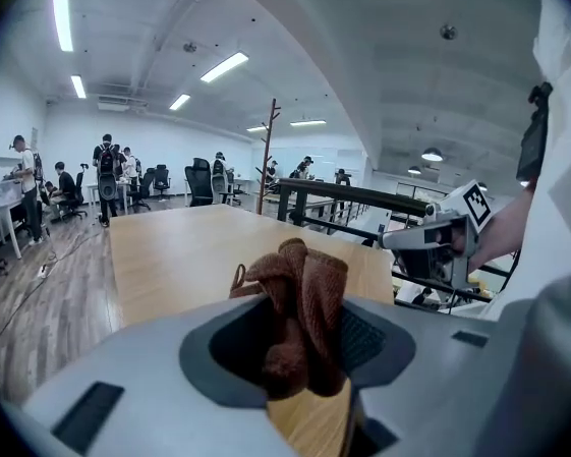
> What's the camera's distance to point x=338, y=97?
4.8 ft.
> What is the depth value of point x=153, y=189?
13.5 ft.
> Quick check: how far is point x=203, y=112 from point x=240, y=130?
5.7 ft.
> What is the direct line distance between point x=422, y=136 and point x=226, y=101?
20.3 ft.
> Looking from the camera, how much further away is point x=226, y=101 than point x=363, y=234?
9.4 ft.
> If I'm looking through this camera, how far away is point x=240, y=130?
18.3 ft.
